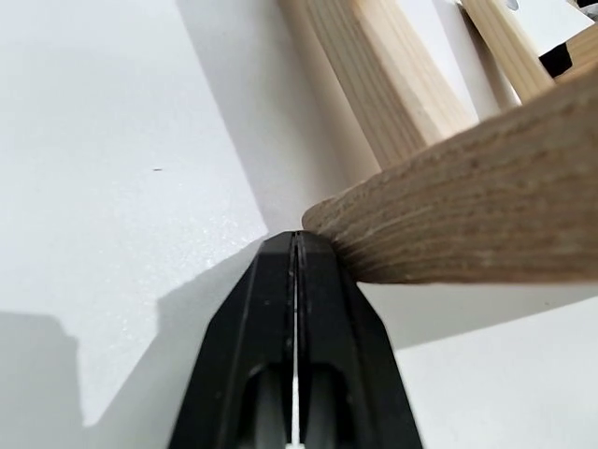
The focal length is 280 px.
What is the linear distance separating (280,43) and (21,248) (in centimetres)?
14.2

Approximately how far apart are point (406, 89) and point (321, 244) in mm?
69

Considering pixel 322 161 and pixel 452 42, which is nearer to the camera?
pixel 322 161

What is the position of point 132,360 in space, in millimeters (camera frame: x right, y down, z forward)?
(-47, 37, 81)

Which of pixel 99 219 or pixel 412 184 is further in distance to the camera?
pixel 99 219

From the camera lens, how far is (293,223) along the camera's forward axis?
4.49 inches

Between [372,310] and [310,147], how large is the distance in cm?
9.1

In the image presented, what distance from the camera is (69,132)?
0.306 feet

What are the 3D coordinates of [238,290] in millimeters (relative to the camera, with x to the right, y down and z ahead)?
(-13, 13, 65)

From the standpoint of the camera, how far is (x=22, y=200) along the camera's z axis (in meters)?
0.082

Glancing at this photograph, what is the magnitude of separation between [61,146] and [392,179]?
0.336 ft

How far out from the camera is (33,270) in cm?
7.8

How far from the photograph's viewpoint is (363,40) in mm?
111

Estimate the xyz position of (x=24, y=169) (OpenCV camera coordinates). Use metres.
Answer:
(-0.082, -0.019, 0.085)

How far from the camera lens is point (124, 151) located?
0.098 m

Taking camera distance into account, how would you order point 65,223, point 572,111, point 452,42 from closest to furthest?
point 572,111
point 65,223
point 452,42

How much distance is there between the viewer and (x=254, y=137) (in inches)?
4.80

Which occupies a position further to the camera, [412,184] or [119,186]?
[119,186]

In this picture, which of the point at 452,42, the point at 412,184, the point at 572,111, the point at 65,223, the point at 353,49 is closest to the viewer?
the point at 572,111

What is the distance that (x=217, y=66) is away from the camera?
0.127 meters

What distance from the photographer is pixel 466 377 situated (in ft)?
0.394

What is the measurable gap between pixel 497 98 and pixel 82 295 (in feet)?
0.924

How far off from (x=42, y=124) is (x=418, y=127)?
126 millimetres
